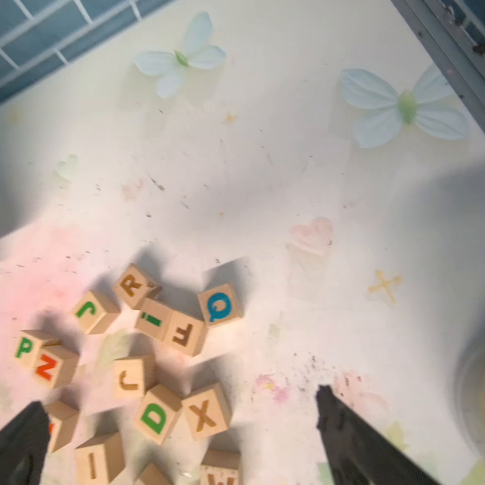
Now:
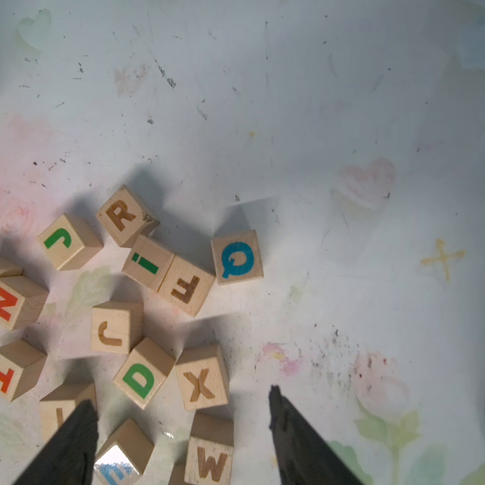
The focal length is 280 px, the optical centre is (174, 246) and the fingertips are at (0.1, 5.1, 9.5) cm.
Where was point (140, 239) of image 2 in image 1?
[146, 301]
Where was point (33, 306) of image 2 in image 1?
[69, 367]
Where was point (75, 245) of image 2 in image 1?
[98, 312]
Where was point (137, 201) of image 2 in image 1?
[142, 273]
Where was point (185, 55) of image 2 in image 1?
[169, 168]
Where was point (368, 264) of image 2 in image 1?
[327, 298]
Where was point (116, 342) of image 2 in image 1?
[133, 387]
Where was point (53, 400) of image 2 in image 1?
[85, 446]
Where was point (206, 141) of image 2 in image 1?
[190, 223]
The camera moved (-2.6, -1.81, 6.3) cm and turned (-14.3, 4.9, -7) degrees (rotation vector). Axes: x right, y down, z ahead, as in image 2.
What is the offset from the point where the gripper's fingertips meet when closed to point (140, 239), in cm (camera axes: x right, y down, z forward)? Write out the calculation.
In image 1: (146, 301)
Lens distortion: small
Without the rotation = (146, 301) rotated by (14.3, -4.9, 7) degrees = (120, 226)
Disparity in x = 120 - 140 = -20 px
Pixels from centre = 120 - 174 = -54 px
Depth = (focal length * move right - pixels from centre * move ahead) / disparity = (280 * (-2.6) - (-54) * 6.3) / (-20) = (-728 - (-340.2)) / (-20) = -387.8 / (-20) = 19.4 cm
Right of the camera = (x - centre x) * depth / focal length = (140 - 174) * 19.4 / 280 = -2.4 cm
Down from the camera = (y - centre y) * depth / focal length = (239 - 246) * 19.4 / 280 = -0.5 cm
Offset = (right, down, depth) - fingertips = (-2.4, -0.5, 19.4) - (0.1, 5.1, 9.5) = (-2.5, -5.6, 9.9) cm
Between the fingers? no
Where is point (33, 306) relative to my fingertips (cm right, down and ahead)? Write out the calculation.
In image 1: (69, 367)
Lens distortion: small, but non-square pixels can throw off triangulation
Depth ~ 22.6 cm
Right of the camera ~ -11.4 cm
Down from the camera ~ 4.5 cm
Offset = (right, down, depth) - fingertips = (-11.4, 4.5, 22.6) - (0.1, 5.1, 9.5) = (-11.5, -0.6, 13.1) cm
Between the fingers? no
